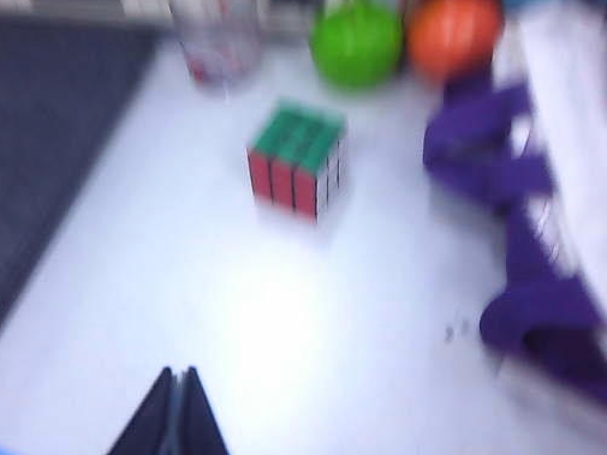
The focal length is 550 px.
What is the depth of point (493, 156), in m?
0.369
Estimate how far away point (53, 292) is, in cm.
41.9
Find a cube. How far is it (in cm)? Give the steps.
Pixel: (296, 155)
Endpoints: (285, 206), (308, 109)
Size in the image = √((308 - 285)² + (206 - 109)²) = 100 px
Real size ≈ 7.8 cm
Depth = focal length × real size / size in the image = 550 × 7.8 / 100 = 42.9 cm
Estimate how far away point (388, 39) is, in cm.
47.0
